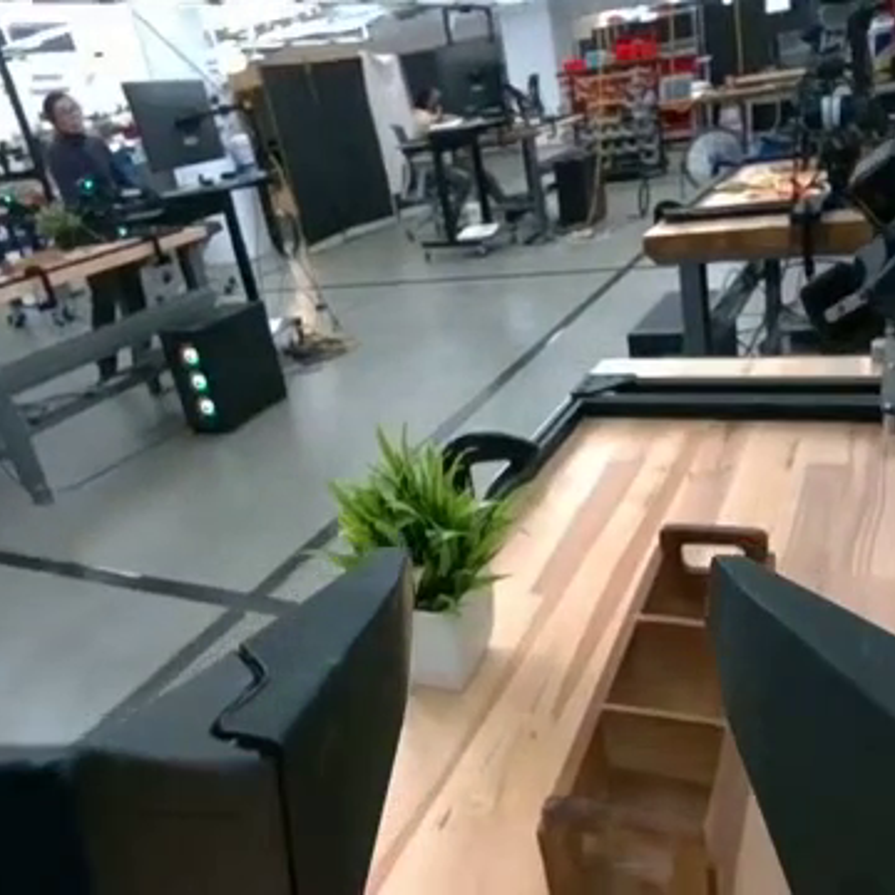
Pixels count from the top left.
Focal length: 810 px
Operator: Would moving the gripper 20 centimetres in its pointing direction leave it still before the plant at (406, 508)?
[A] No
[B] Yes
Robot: B
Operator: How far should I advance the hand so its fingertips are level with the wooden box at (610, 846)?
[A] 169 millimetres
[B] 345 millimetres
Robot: A
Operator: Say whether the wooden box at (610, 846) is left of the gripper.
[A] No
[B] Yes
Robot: A
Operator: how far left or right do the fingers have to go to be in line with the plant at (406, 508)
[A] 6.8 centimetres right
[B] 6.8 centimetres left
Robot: B
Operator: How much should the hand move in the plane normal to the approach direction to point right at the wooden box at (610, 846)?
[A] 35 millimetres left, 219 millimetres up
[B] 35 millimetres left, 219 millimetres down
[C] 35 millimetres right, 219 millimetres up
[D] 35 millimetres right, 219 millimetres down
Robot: D
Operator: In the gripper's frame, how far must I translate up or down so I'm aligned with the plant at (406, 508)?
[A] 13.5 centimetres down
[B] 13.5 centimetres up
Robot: A
